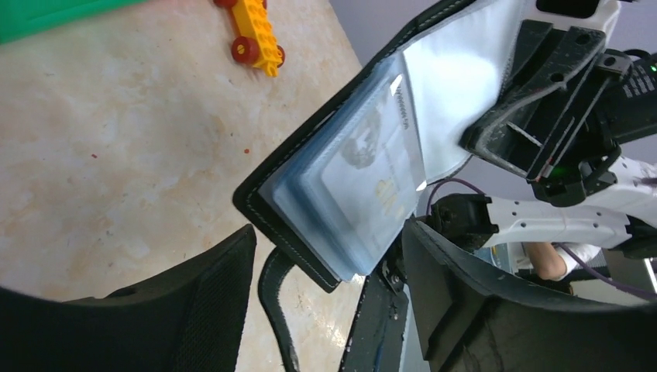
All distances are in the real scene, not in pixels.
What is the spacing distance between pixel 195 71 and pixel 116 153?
0.116 m

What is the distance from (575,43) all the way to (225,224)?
29.0 cm

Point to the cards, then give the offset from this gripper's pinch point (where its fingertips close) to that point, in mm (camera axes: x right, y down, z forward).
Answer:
(368, 182), offset (15, -21, 2)

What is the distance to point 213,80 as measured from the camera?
32.3cm

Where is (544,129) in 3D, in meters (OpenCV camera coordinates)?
(0.143, -0.038, 0.226)

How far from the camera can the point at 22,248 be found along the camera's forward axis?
0.574 ft

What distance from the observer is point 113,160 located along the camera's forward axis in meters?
0.225

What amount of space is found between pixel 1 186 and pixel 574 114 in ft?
1.148

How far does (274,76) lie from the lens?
0.375 m

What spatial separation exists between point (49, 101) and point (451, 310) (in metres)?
0.250

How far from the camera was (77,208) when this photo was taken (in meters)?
0.200

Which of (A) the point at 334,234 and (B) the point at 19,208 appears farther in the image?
(B) the point at 19,208

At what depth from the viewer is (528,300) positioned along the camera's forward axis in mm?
67

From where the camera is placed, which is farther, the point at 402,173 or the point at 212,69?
the point at 212,69

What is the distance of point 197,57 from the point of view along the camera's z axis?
31.4 centimetres

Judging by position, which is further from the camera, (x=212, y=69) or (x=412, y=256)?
(x=212, y=69)

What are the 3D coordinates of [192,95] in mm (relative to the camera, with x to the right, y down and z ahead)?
(-126, -80, 296)

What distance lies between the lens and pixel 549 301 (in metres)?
0.066
